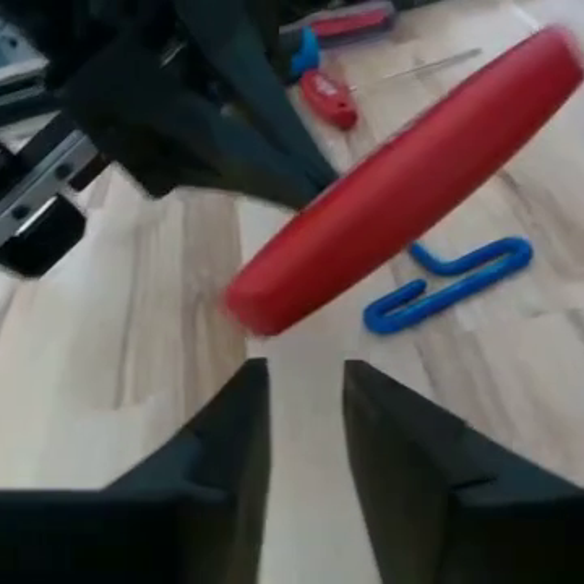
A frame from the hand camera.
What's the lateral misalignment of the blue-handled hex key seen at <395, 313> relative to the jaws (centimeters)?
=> Centering the tool tip on the blue-handled hex key seen at <395, 313> calls for a sideways translation of 4.5 cm to the right.
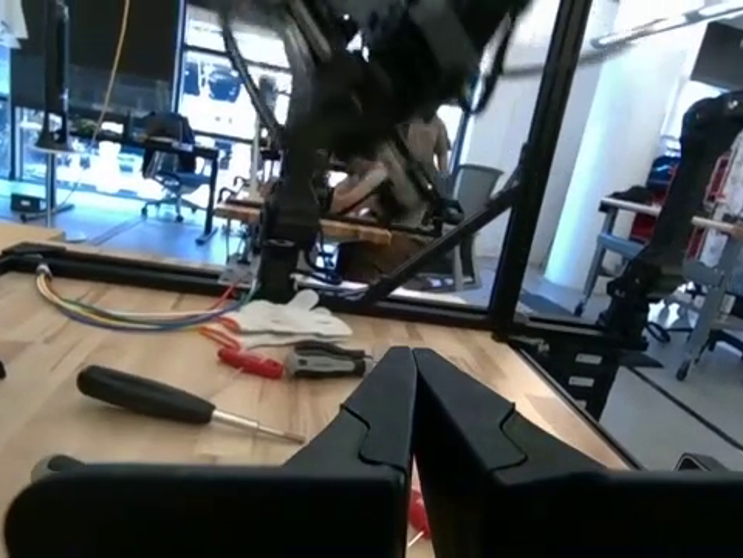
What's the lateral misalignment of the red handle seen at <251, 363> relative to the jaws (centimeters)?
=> Centering the tool tip on the red handle seen at <251, 363> calls for a sideways translation of 13.0 cm to the left.
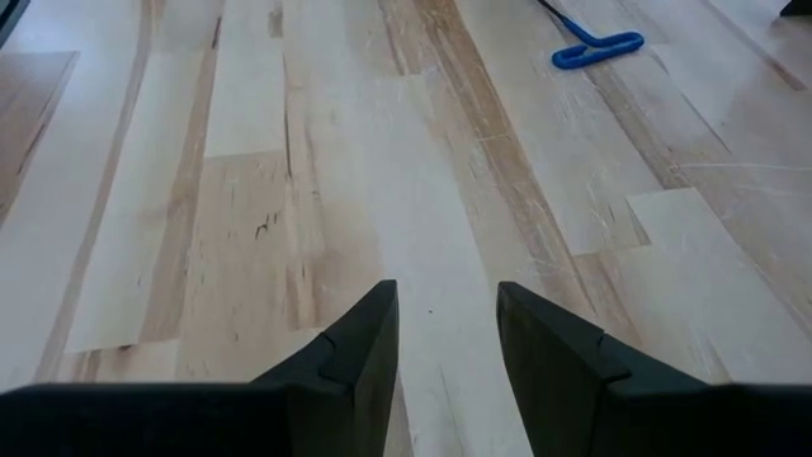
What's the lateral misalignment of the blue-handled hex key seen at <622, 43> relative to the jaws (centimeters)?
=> Centering the tool tip on the blue-handled hex key seen at <622, 43> calls for a sideways translation of 14.5 cm to the right.
